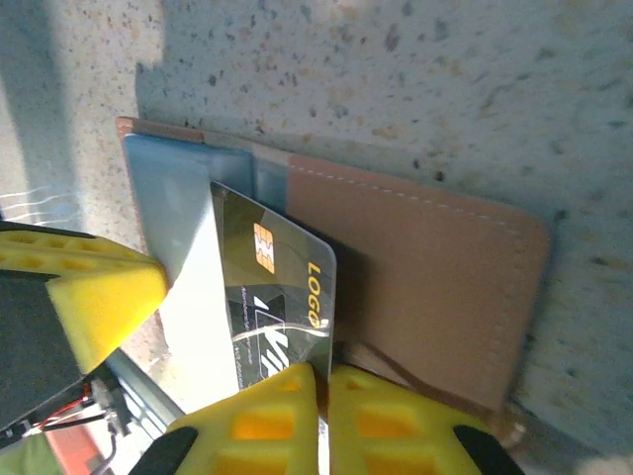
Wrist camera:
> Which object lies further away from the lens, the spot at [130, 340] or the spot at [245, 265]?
spot at [130, 340]
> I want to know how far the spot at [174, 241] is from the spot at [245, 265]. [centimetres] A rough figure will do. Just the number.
4
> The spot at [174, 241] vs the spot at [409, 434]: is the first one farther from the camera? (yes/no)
Yes
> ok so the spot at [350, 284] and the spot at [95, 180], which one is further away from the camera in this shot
spot at [95, 180]
